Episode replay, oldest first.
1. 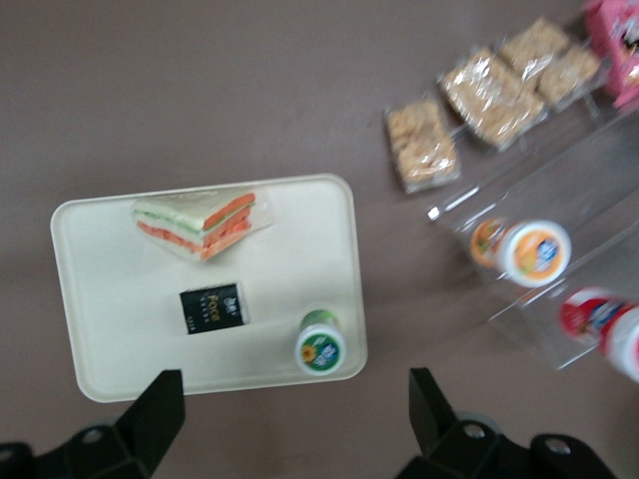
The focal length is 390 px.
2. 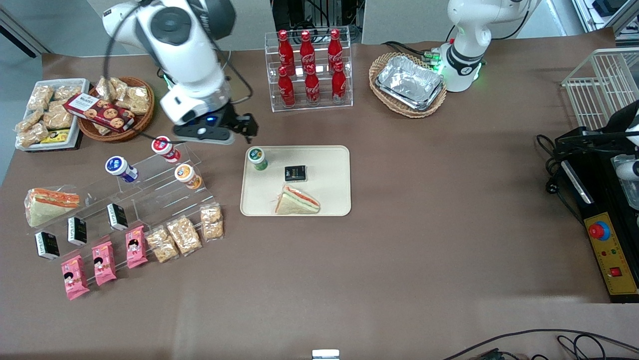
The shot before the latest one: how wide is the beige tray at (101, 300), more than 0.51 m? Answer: no
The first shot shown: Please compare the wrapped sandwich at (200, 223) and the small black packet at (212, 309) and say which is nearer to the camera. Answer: The closer one is the wrapped sandwich.
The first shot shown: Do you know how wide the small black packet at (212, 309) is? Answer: 0.071 m wide.
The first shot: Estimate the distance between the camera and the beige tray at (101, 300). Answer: Its depth is about 0.502 m.
